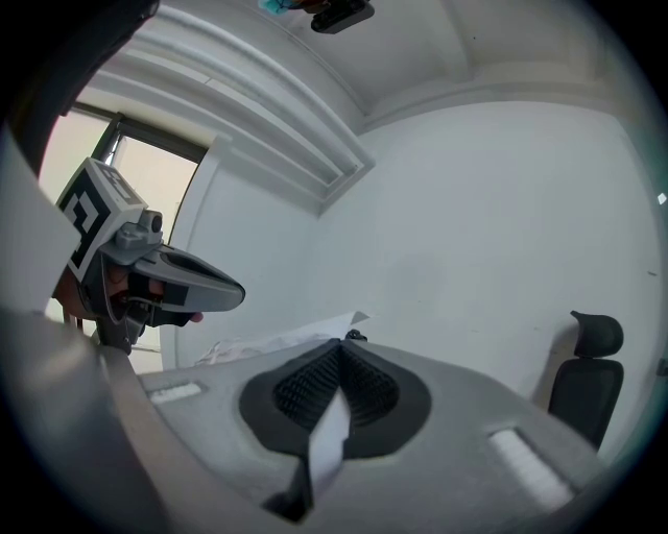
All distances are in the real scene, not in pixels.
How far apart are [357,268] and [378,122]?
156.9cm

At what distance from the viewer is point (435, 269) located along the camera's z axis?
71.7 cm

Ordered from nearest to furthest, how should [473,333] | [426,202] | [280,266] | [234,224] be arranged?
[473,333], [426,202], [234,224], [280,266]

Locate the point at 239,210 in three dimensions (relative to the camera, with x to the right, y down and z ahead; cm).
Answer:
(-70.3, -38.8, 102.2)

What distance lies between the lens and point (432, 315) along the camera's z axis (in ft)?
2.216

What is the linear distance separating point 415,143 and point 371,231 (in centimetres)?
77.4

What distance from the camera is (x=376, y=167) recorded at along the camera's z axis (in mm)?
1160

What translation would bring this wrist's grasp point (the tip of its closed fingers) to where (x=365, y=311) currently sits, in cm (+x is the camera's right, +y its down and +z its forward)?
(19.1, 24.1, 82.1)

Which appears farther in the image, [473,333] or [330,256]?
[330,256]

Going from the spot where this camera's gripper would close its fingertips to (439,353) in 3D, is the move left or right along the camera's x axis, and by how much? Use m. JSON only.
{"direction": "right", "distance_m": 0.497}

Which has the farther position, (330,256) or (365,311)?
(330,256)

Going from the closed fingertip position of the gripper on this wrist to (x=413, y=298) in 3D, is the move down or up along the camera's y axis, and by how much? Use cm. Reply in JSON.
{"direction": "down", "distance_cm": 13.3}

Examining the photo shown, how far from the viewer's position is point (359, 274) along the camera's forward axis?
1.026 metres

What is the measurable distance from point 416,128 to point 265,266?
65.43 inches

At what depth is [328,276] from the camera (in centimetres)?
121.8

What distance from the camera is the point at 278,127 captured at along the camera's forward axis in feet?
3.137

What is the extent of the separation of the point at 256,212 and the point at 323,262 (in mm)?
665

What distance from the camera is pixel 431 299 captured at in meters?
0.697

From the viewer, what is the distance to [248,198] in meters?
1.057

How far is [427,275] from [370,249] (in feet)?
1.314

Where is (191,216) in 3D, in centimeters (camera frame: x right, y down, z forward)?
(-91.6, -29.7, 77.6)

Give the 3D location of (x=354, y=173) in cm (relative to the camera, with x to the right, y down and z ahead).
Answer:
(17.1, -81.5, 132.2)

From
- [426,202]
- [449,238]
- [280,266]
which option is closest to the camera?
[449,238]

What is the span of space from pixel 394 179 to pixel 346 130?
48.5 cm

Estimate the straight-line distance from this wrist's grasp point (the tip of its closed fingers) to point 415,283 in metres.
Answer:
0.791

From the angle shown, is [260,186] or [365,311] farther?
[260,186]

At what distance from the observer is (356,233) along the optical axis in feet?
3.723
